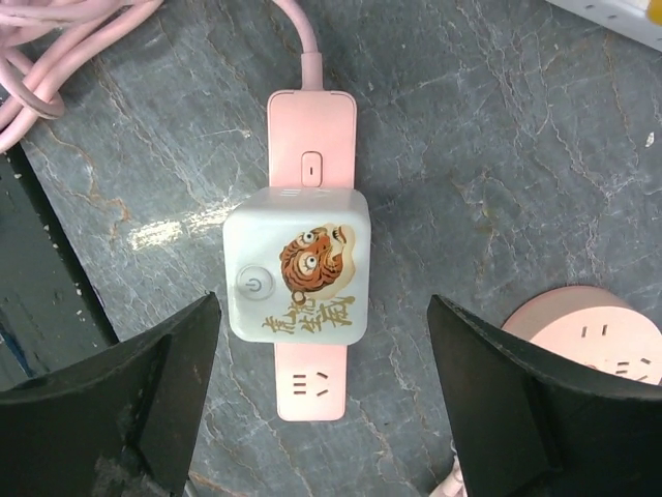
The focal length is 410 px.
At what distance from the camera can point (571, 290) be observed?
258 millimetres

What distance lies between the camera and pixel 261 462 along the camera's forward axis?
31.2 cm

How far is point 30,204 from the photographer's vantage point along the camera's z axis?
0.235 metres

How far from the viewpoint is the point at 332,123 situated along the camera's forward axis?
0.650 ft

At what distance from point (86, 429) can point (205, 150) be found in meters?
0.184

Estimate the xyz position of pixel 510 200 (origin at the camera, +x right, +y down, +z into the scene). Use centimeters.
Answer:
(11.0, -3.0, 24.4)

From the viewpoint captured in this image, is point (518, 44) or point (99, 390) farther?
point (518, 44)

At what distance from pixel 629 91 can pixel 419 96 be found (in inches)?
4.65

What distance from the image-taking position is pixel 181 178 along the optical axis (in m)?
0.233

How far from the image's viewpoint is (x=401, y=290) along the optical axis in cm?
26.3

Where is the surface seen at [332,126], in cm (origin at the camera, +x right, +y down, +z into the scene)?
(0.2, -6.0, 19.9)

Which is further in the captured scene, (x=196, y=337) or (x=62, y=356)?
(x=62, y=356)

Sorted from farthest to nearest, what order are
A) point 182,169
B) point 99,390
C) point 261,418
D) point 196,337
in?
1. point 261,418
2. point 182,169
3. point 196,337
4. point 99,390

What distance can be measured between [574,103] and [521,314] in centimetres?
13.1

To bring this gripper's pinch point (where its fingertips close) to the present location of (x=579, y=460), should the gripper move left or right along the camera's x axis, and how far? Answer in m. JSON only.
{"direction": "right", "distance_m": 0.040}

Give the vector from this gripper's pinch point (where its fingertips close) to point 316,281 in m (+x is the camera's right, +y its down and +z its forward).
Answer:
(-0.003, -0.008, 0.009)

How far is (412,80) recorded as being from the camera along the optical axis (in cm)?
21.8

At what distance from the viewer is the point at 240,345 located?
0.274 meters

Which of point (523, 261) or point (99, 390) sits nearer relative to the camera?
point (99, 390)

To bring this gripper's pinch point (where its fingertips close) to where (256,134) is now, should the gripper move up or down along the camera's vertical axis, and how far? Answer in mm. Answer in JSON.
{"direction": "up", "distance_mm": 85}

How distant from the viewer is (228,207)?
240mm

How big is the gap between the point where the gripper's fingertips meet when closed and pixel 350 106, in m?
0.102

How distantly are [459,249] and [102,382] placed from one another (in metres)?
0.219

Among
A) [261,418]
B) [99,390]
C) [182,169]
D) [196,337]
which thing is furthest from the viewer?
[261,418]

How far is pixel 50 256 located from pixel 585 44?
0.331m

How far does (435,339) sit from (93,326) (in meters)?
0.230

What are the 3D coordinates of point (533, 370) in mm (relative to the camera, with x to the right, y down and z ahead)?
(41, 24, 80)
